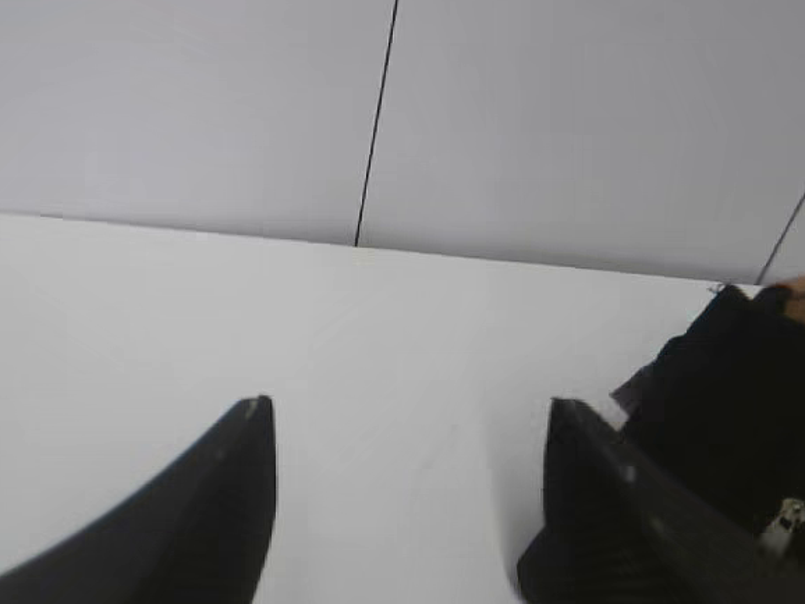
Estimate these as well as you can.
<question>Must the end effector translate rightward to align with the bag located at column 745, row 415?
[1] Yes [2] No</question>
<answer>[1]</answer>
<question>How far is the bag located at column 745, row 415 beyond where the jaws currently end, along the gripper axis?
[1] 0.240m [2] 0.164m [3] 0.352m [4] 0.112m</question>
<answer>[4]</answer>
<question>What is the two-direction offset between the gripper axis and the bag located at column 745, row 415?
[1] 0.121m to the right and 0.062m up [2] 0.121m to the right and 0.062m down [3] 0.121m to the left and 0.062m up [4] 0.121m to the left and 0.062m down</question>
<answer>[2]</answer>
